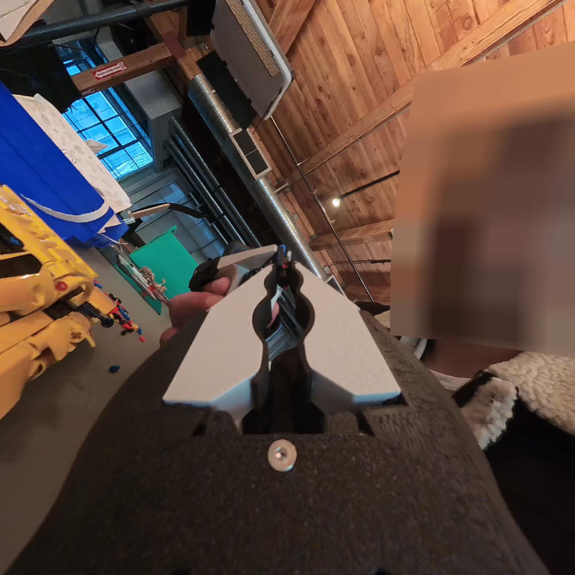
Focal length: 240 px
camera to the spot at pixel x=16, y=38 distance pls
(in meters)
Approximately 0.329 meters.

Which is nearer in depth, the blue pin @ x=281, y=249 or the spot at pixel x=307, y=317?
Should be the spot at pixel x=307, y=317.

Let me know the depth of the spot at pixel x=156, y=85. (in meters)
4.647 meters, roughly.

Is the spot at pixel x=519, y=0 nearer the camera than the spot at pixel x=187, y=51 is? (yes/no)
Yes

